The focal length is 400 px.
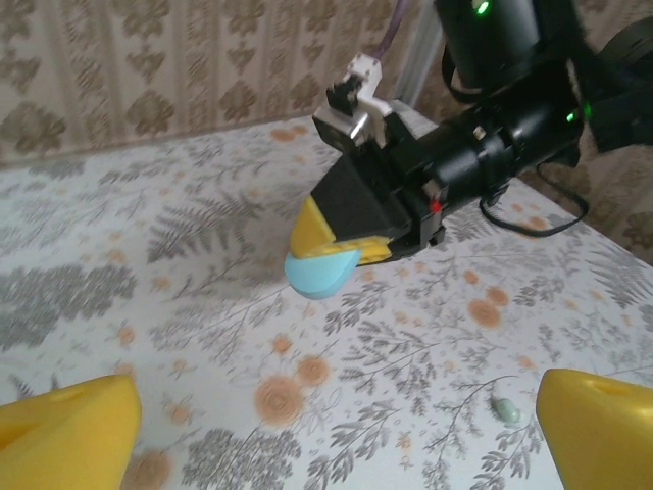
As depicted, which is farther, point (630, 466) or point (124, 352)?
point (124, 352)

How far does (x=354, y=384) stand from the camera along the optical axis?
1.178 ft

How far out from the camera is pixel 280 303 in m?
0.404

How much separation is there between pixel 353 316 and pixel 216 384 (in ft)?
0.495

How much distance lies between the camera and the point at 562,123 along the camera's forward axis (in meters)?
0.247

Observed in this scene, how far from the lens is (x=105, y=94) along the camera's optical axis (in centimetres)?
50.3

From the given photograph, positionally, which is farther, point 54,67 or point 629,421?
point 54,67

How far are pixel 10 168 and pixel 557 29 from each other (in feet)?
1.812

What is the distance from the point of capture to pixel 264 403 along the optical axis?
327 mm

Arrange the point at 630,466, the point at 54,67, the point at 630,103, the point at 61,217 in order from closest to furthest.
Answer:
the point at 630,466
the point at 630,103
the point at 61,217
the point at 54,67

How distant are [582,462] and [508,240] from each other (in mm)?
544

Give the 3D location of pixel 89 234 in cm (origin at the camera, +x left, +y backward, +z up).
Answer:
(25.1, -41.0, 1.2)

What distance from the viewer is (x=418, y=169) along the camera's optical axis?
9.10 inches

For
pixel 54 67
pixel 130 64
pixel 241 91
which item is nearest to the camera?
pixel 54 67

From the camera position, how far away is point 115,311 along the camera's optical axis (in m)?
0.356

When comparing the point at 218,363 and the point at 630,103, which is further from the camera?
the point at 218,363

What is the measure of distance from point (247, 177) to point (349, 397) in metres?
0.325

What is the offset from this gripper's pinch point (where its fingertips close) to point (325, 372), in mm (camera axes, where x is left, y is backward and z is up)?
(5, -267, -80)

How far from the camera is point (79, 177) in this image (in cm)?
46.8

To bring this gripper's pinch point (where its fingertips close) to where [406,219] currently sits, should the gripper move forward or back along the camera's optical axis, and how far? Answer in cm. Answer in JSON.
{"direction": "forward", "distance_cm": 14.4}

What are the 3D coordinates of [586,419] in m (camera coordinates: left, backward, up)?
(-0.050, -0.077, -0.034)

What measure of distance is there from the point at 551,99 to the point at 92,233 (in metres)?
0.428

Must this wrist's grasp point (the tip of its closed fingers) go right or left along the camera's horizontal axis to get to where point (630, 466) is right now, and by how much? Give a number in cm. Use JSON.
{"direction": "right", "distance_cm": 4.9}

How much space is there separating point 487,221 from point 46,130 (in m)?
0.608

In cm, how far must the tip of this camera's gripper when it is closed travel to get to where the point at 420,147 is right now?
17.2

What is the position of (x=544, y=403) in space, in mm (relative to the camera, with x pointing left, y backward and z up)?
(-50, -92, -37)

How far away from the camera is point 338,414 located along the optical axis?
1.100ft
